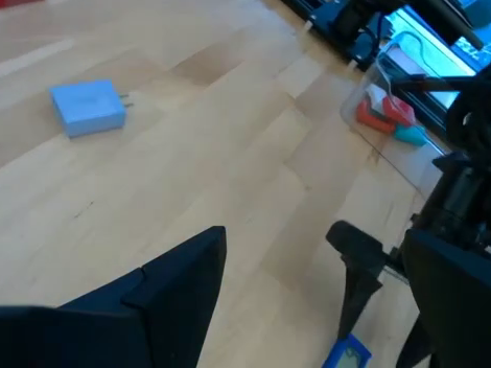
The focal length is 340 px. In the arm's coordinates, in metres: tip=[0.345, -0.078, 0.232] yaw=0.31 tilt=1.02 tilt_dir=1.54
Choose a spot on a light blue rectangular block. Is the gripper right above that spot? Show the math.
Light blue rectangular block: at (89, 107)
Where the gripper would land: (160, 341)
Gap right in the picture ≈ -0.111 m
Gap up in the picture ≈ 0.196 m
Picture right, in the arm's axes = (cos(yaw), sin(yaw)) = (cos(0.31), sin(0.31)) = (0.952, 0.305)
Picture up, in the arm's axes = (-sin(yaw), cos(yaw)) = (-0.305, 0.952)
Move = gap right × picture right + gap up × picture up = -0.111 × (0.952, 0.305) + 0.196 × (-0.305, 0.952) = (-0.165, 0.153) m
Target = tip + move = (0.345, -0.078) + (-0.165, 0.153) = (0.180, 0.075) m
Length of the move = √((-0.165)² + 0.153²) = 0.225 m
Lined up (within 0.02 m)? 0.225 ≥ 0.02, so no
